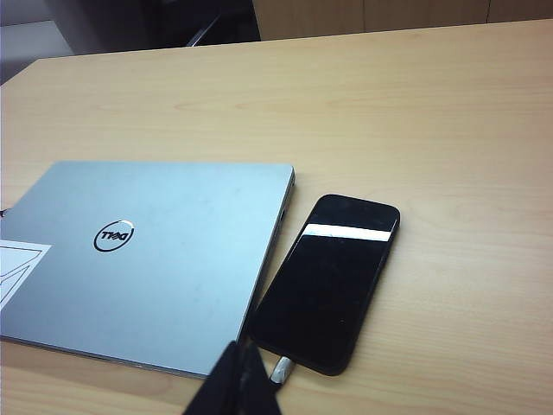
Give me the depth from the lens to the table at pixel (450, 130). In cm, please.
44.4

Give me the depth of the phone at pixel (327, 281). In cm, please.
31.9

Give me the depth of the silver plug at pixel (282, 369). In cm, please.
28.2

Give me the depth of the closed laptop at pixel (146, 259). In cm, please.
36.2

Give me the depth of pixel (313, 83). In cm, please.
57.8

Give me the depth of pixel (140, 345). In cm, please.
30.1

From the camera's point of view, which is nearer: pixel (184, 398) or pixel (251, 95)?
pixel (184, 398)

